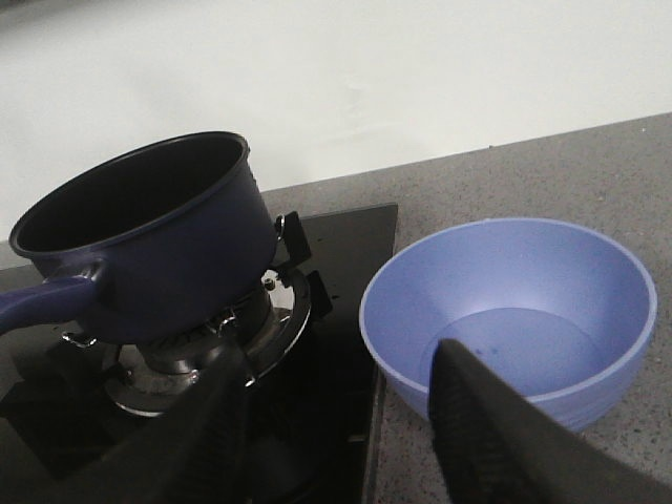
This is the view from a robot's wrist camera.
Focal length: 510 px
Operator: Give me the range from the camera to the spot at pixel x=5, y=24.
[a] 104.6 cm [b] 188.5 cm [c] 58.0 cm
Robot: [c]
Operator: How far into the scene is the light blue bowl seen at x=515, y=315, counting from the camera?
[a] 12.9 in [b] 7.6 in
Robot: [a]
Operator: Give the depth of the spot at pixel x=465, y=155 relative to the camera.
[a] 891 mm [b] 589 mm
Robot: [b]
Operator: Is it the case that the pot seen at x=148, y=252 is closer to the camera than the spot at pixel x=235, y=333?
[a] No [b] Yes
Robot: [b]
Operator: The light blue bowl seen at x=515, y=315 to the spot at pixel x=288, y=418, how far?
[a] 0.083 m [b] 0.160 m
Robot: [b]
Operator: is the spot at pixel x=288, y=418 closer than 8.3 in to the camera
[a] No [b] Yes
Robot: [a]
